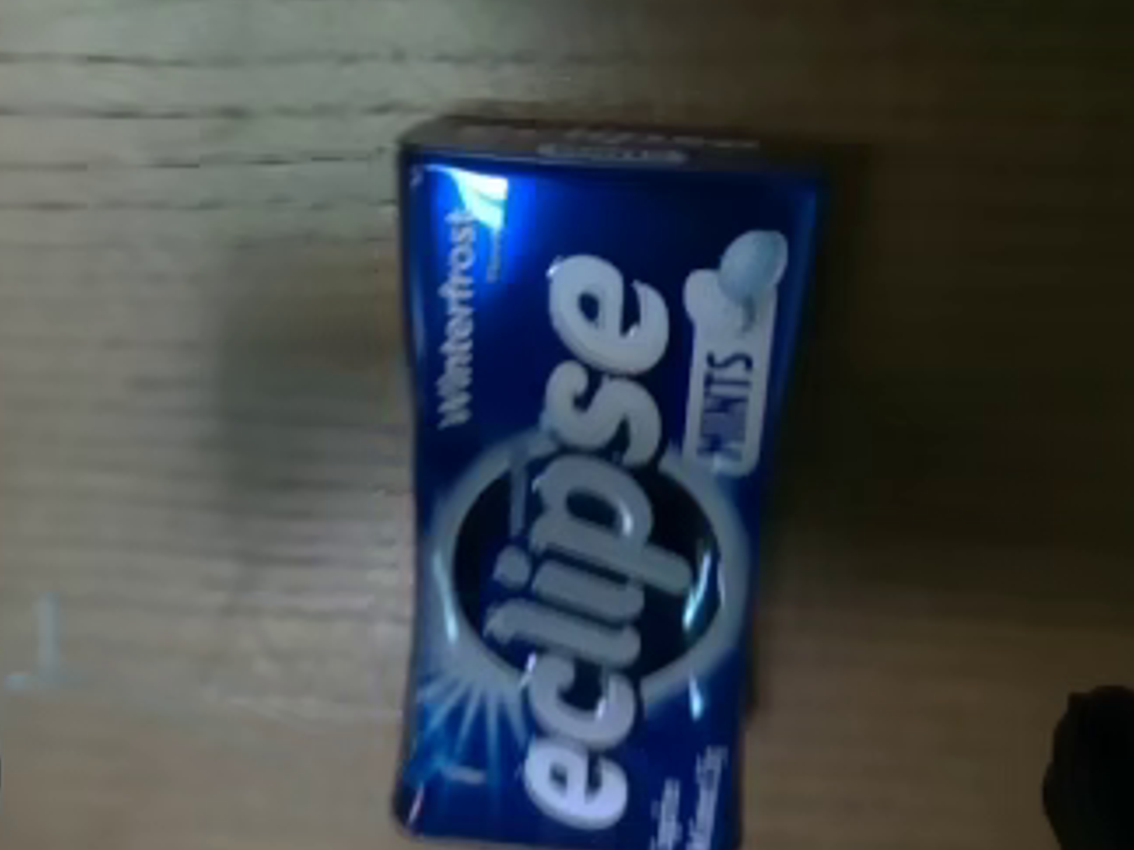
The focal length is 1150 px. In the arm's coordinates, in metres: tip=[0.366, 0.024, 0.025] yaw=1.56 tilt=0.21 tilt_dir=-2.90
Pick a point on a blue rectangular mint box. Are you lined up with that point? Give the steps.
Blue rectangular mint box: pixel (600, 529)
Where the gripper would land: (542, 597)
Offset right in the image ≈ 0.005 m
Offset up in the image ≈ 0.008 m
Image right, in the arm's axes = (cos(yaw), sin(yaw)) = (cos(1.56), sin(1.56)) = (0.011, 1.000)
Image up, in the arm's axes = (-sin(yaw), cos(yaw)) = (-1.000, 0.011)
Move = offset right × image right + offset up × image up = 0.005 × (0.011, 1.000) + 0.008 × (-1.000, 0.011) = (-0.008, 0.005) m
Goal = tip + move = (0.366, 0.024) + (-0.008, 0.005) = (0.358, 0.029) m
Length of the move = √((-0.008)² + 0.005²) = 0.009 m
Lined up (within 0.02 m)? 0.009 < 0.02, so yes
